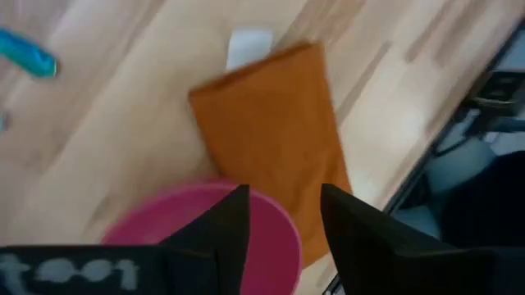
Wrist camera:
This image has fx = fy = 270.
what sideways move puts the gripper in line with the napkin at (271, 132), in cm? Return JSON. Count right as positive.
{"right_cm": -0.5}

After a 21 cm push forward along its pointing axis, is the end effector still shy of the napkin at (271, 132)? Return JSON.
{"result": false}

